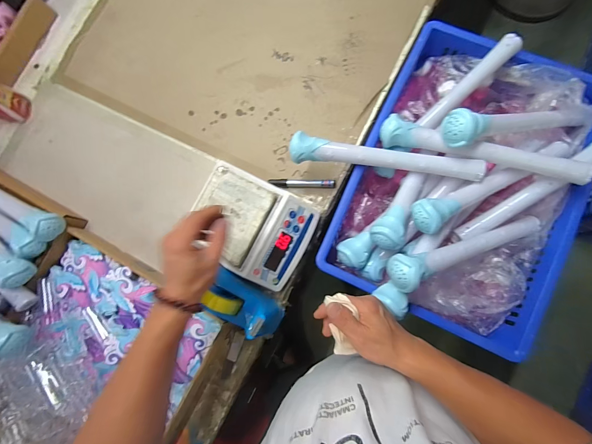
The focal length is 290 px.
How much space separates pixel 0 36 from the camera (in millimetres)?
684

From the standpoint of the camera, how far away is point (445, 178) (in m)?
0.486

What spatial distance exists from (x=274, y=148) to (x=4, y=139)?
2.130 ft

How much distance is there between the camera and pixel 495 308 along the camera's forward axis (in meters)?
0.451

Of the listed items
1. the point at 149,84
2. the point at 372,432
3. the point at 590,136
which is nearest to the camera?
the point at 372,432

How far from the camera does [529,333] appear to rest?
418 mm

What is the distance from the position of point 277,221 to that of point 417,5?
0.567 m

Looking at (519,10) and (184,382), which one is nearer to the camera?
(184,382)

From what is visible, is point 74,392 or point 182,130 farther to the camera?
point 182,130

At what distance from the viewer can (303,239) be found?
1.829 ft

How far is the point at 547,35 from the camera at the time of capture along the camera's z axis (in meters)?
1.310

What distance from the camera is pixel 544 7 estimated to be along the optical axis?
4.200ft

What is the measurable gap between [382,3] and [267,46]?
27.5 cm

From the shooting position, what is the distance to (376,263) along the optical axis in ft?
1.628

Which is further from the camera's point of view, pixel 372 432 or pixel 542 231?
pixel 542 231

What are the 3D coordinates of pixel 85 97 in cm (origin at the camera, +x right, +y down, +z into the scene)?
(-47.1, -28.1, 68.4)

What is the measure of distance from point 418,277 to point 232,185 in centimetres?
35.0

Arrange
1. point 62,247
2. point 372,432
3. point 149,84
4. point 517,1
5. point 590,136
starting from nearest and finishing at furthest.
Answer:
point 372,432 < point 590,136 < point 62,247 < point 149,84 < point 517,1

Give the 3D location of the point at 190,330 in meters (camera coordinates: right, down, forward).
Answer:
(-0.194, 0.202, 0.550)

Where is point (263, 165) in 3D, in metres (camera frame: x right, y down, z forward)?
(-0.066, -0.117, 0.611)

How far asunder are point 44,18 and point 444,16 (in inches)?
64.89

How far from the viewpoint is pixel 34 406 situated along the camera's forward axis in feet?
1.629

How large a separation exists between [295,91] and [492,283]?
1.762 feet
